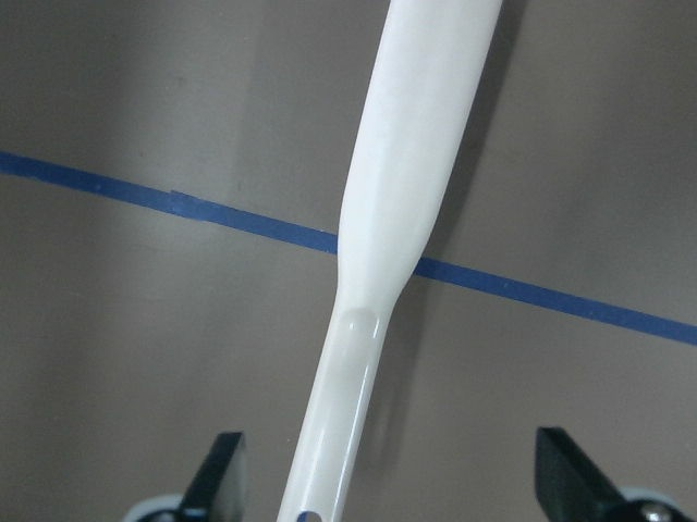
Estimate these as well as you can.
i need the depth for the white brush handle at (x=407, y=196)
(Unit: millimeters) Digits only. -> 190
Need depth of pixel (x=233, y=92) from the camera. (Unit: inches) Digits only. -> 9.2
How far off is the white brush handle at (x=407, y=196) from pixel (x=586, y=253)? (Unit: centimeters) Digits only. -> 11.5
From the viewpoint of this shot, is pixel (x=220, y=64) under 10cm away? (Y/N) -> N.
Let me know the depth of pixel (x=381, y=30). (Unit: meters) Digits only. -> 0.227
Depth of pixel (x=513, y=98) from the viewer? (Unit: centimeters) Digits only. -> 23.4
